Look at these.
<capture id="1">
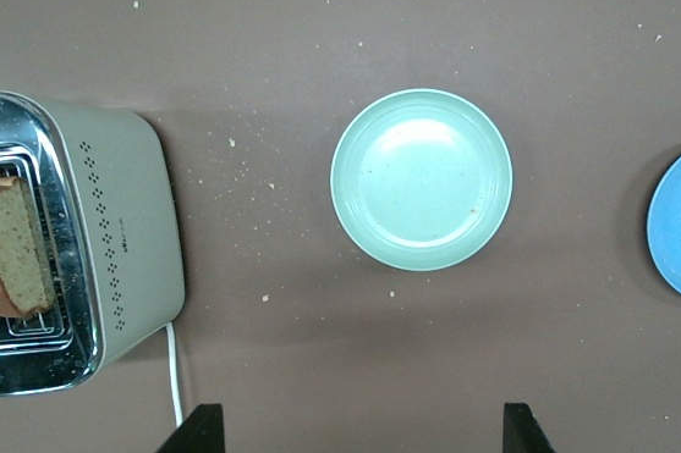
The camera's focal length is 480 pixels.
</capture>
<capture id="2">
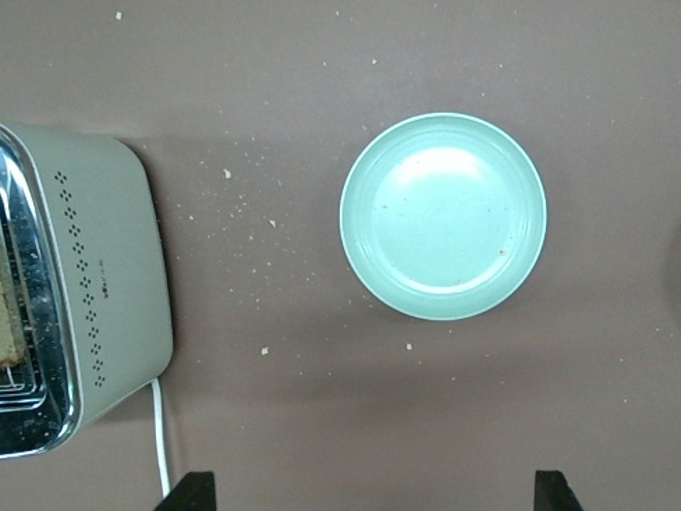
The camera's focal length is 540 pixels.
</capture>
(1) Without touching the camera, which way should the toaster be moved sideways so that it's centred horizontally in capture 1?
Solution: right
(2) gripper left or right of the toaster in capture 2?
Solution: right
